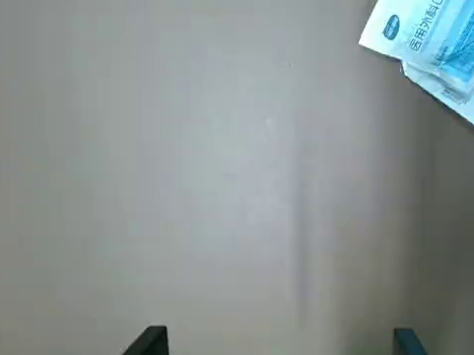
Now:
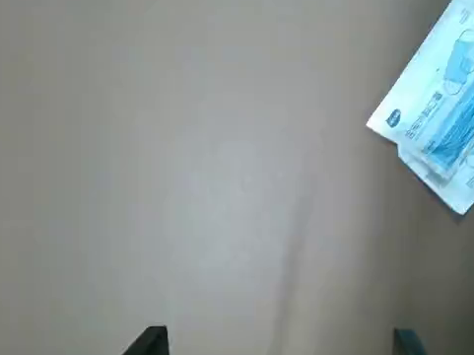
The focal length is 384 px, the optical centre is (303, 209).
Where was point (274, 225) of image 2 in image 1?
[274, 181]
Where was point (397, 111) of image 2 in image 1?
[395, 18]
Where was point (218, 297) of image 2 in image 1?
[231, 266]
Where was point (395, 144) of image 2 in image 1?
[398, 60]
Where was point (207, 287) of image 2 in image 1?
[217, 258]
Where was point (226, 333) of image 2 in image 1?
[247, 301]
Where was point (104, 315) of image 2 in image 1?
[123, 300]
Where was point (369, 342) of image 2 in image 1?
[400, 289]
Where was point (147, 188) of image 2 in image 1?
[128, 165]
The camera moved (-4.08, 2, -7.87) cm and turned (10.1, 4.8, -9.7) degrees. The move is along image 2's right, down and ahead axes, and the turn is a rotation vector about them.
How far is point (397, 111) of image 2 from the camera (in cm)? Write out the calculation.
Same point in image 1: (395, 18)
Lens distortion: small
Corrected for the turn = (395, 18) rotated by (-10.1, -4.8, 9.7) degrees = (380, 112)
Parallax in x = 380 - 397 = -17 px
Pixels from centre = 380 - 303 = 77 px
Depth = (focal length * move right - pixels from centre * move ahead) / parallax = (384 * (-4.08) - 77 * (-7.87)) / (-17) = (-1566.72 - (-605.99)) / (-17) = -960.73 / (-17) = 56.5 cm
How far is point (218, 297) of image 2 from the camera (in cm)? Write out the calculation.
Same point in image 1: (231, 266)
Lens distortion: small
Corrected for the turn = (231, 266) rotated by (-10.1, -4.8, 9.7) degrees = (178, 323)
Parallax in x = 178 - 218 = -40 px
Pixels from centre = 178 - 303 = -125 px
Depth = (focal length * move right - pixels from centre * move ahead) / parallax = (384 * (-4.08) - (-125) * (-7.87)) / (-40) = (-1566.72 - 983.75) / (-40) = -2550.47 / (-40) = 63.8 cm
